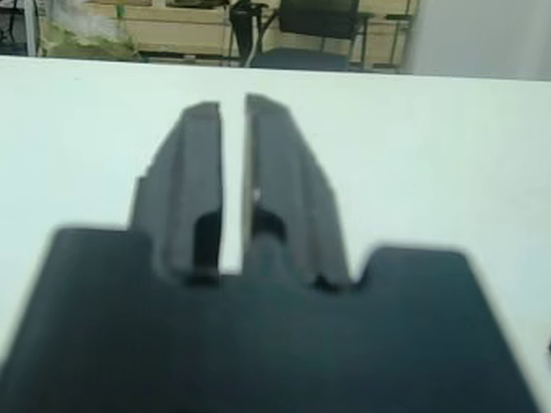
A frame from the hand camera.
Which one is more distant from the lens: the spot at (166, 119) or the spot at (60, 30)?
(a) the spot at (60, 30) (b) the spot at (166, 119)
Answer: a
Which one is more distant from the lens: the spot at (350, 4) or the spot at (57, 217)?
(a) the spot at (350, 4) (b) the spot at (57, 217)
Answer: a
does the camera sit more than 1 m from the spot at (491, 69)
(a) Yes (b) No
Answer: a
How far is the spot at (382, 49) from where the picture was taken?
(a) 3.28 m (b) 5.33 m
Answer: a
What distance is the spot at (134, 43) from the camera at?
(a) 1.67 m (b) 0.92 m (c) 3.04 m
Answer: c
